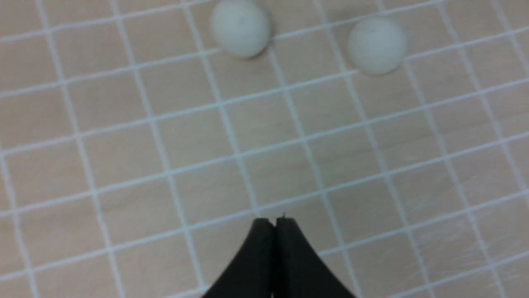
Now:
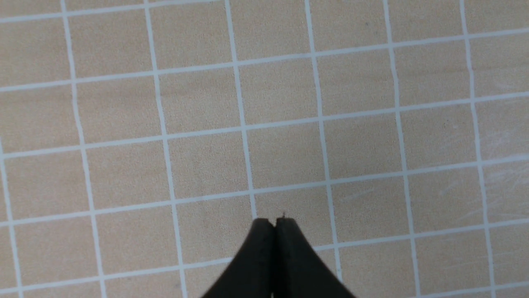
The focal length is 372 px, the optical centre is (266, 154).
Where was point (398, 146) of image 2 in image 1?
[333, 224]
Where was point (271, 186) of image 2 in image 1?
hidden
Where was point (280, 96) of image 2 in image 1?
[219, 196]
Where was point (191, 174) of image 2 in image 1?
[142, 285]
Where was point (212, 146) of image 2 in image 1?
[160, 254]
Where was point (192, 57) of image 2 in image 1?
[133, 175]
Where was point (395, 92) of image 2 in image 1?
[320, 177]
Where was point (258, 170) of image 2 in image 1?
[207, 269]
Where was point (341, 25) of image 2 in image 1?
[263, 127]
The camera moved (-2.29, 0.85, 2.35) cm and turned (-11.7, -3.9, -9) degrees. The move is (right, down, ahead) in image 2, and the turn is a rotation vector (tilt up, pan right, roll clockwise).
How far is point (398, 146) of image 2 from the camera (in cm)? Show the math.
Match in image 1: (333, 224)
Lens distortion: small
Without the rotation = (333, 224) rotated by (11.7, 3.9, 9) degrees = (352, 159)
Disparity in x = 352 - 398 = -46 px
Pixels from centre = 352 - 266 = 86 px
Depth = (focal length * move right - pixels from centre * move ahead) / disparity = (372 * (-2.29) - 86 * 2.35) / (-46) = (-851.88 - 202.1) / (-46) = -1053.98 / (-46) = 22.9 cm
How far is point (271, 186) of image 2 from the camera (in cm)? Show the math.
Match in image 1: hidden, so can't triangulate
Depth by eye ~ 22.7 cm
